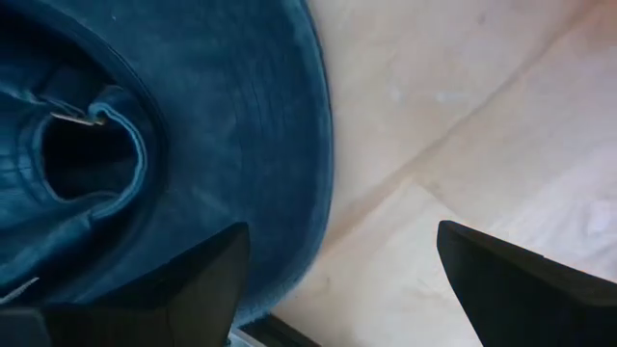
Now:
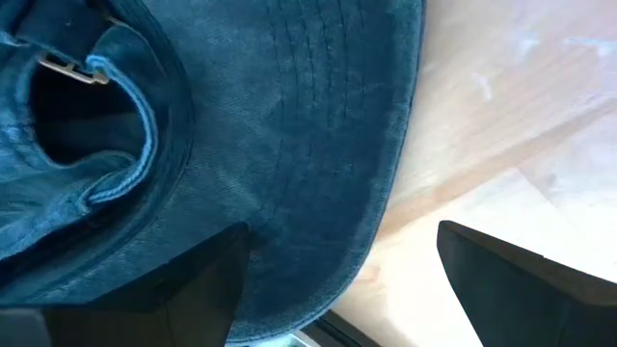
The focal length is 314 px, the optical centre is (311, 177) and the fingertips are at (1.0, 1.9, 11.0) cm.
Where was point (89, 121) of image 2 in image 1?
[82, 168]
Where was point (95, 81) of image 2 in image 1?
[95, 123]
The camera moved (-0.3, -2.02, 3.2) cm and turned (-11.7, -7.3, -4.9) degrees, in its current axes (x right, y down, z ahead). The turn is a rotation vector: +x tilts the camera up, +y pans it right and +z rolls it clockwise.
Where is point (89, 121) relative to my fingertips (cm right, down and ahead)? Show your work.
Match in image 1: (82, 168)
Lens distortion: small
With the camera's turn undone = (82, 168) rotated by (11.7, 7.3, 4.9) degrees = (136, 89)
Shift in x = 136 - 89 = 47 px
Pixels from centre = 136 - 311 = -175 px
Depth = (focal length × move right - pixels from centre × move ahead) / shift = (314 × (-0.3) - (-175) × 3.2) / 47 = (-94.2 - (-560)) / 47 = 465.8 / 47 = 9.9 cm
Right of the camera = (x - centre x) × depth / focal length = (89 - 311) × 9.9 / 314 = -7.0 cm
Down from the camera = (y - centre y) × depth / focal length = (121 - 177) × 9.9 / 314 = -1.8 cm
From the fingertips = (right, down, depth) - fingertips = (-7.0, -1.8, 9.9) - (1.0, 1.9, 11.0) = (-8.0, -3.7, -1.1) cm
Would the fingertips close on that exact spot? no
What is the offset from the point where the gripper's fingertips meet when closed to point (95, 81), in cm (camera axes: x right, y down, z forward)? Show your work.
Match in image 1: (95, 123)
Lens distortion: small
With the camera's turn undone = (95, 123) rotated by (11.7, 7.3, 4.9) degrees = (146, 44)
Shift in x = 146 - 95 = 51 px
Pixels from centre = 146 - 311 = -165 px
Depth = (focal length × move right - pixels from centre × move ahead) / shift = (314 × (-0.3) - (-165) × 3.2) / 51 = (-94.2 - (-528)) / 51 = 433.8 / 51 = 8.5 cm
Right of the camera = (x - centre x) × depth / focal length = (95 - 311) × 8.5 / 314 = -5.8 cm
Down from the camera = (y - centre y) × depth / focal length = (81 - 177) × 8.5 / 314 = -2.6 cm
From the fingertips = (right, down, depth) - fingertips = (-5.8, -2.6, 8.5) - (1.0, 1.9, 11.0) = (-6.8, -4.5, -2.5) cm
Would the fingertips close on that exact spot? no
